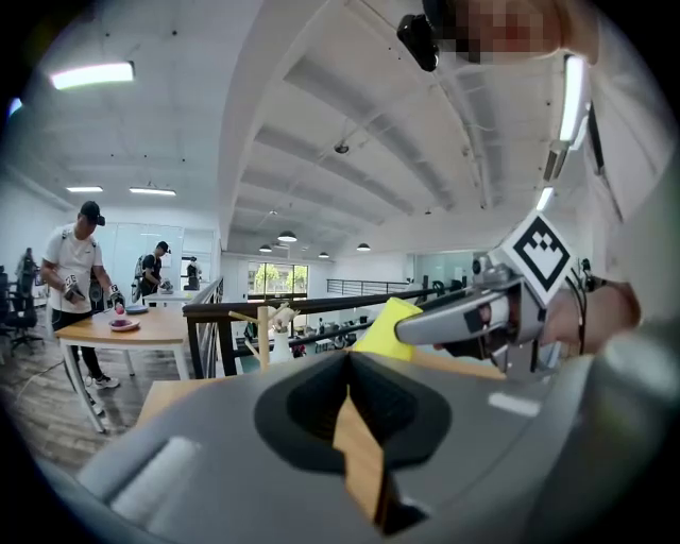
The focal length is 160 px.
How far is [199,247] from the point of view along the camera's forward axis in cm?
400.9

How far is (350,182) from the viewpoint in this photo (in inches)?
149.83

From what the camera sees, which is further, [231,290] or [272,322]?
[231,290]

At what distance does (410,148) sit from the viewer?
261.4 centimetres

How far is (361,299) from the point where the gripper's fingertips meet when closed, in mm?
1100

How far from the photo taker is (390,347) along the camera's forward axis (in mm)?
155

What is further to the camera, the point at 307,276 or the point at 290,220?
the point at 307,276

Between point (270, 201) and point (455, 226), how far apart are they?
20.823ft

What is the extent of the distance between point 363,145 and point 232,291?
22.262 feet

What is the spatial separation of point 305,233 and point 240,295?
386.2 centimetres

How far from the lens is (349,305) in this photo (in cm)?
109.4

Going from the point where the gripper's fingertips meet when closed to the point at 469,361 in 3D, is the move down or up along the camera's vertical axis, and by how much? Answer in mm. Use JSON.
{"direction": "down", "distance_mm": 403}

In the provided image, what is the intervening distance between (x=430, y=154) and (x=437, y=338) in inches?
155.84

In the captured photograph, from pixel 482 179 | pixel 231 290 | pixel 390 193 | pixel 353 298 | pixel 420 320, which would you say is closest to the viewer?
pixel 420 320

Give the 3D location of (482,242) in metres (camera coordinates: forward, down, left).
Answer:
(4.239, -0.921, -4.492)

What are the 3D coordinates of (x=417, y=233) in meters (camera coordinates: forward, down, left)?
(5.695, -1.434, -2.729)

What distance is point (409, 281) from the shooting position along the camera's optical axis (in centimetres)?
604.6

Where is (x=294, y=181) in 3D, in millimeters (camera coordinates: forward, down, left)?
(4032, -2517, 1402)

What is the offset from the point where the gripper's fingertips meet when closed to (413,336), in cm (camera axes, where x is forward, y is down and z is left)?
(3.1, 0.9, -5.8)

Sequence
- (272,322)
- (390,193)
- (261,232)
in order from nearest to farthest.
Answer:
(272,322) → (390,193) → (261,232)

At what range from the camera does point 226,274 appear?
572.8 cm

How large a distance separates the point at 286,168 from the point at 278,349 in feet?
13.937

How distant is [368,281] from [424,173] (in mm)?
4443

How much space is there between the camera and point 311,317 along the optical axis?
8.814 metres

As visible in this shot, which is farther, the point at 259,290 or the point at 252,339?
the point at 252,339

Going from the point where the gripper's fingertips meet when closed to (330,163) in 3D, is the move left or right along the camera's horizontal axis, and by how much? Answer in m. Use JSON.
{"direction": "left", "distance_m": 0.334}

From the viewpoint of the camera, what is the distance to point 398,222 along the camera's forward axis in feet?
20.044
